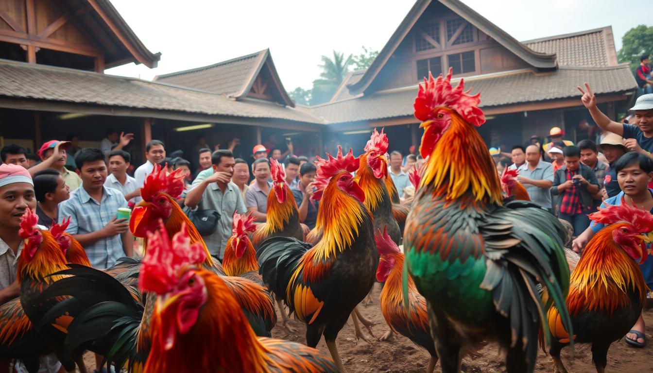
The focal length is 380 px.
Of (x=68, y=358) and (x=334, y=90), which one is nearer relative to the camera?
(x=68, y=358)

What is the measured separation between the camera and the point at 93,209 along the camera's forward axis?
4027 mm

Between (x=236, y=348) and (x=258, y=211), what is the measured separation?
466cm

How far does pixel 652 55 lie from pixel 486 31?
37.2m

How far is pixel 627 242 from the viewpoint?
9.63ft

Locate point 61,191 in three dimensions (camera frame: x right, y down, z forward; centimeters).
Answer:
(-280, 5, 405)

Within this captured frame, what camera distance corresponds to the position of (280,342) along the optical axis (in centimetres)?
204

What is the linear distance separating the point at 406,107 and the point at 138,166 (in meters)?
10.7

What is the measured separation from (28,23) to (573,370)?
1435 centimetres

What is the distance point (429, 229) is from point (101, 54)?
46.9 ft

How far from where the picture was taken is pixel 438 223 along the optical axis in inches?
72.0

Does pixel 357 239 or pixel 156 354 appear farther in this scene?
pixel 357 239

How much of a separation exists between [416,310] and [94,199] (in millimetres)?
3427

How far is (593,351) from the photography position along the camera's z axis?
9.93 ft

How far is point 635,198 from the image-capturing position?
358 centimetres

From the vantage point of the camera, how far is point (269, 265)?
371 cm

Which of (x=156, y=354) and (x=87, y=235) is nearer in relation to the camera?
(x=156, y=354)

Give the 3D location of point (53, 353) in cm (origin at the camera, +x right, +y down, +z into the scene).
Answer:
(-227, 139, 318)

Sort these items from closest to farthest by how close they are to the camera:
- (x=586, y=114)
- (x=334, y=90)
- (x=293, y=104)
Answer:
(x=586, y=114), (x=293, y=104), (x=334, y=90)

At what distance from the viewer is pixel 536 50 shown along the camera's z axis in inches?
770

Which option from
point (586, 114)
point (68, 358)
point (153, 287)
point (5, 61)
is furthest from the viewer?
point (586, 114)

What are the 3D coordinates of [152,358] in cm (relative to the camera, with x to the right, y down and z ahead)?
(-65, 64, 144)

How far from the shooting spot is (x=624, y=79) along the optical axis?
13125 millimetres
